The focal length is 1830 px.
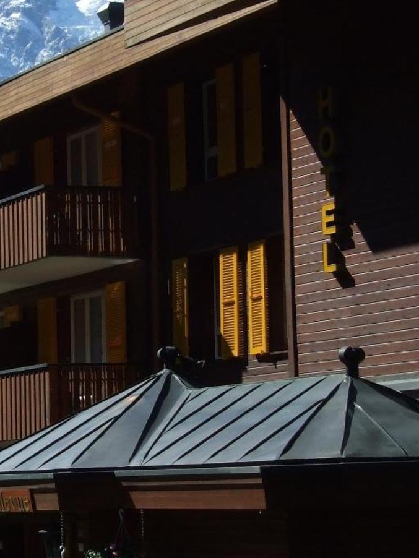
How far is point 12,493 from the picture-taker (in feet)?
63.7

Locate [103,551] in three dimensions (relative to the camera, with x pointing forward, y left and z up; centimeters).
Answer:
(1847, 107, -274)

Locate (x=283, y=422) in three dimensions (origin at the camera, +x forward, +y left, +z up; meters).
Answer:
(17.13, -0.69, -1.33)

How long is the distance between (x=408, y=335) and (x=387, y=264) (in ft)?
2.72

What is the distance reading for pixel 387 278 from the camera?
765 inches

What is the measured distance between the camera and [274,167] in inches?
917

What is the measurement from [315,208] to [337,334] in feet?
4.83

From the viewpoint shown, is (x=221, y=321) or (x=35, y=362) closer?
(x=221, y=321)

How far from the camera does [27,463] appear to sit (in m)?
19.9

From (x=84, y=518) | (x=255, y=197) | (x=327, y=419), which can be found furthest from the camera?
(x=255, y=197)

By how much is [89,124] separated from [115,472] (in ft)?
36.6

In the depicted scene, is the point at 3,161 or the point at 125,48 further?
the point at 3,161

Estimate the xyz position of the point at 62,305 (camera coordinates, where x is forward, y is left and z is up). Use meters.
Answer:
(29.18, 2.34, -0.43)

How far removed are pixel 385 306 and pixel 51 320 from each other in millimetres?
10788

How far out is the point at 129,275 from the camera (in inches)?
1058

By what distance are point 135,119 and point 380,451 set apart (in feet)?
36.9

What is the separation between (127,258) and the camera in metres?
26.5

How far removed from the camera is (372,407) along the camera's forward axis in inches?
676

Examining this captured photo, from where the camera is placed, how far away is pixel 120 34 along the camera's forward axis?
82.0ft

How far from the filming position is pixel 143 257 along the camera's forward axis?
86.9ft

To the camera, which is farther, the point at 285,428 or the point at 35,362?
the point at 35,362

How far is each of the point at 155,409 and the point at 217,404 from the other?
2.88ft

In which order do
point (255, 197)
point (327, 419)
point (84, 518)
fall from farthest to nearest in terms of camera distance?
point (255, 197), point (84, 518), point (327, 419)
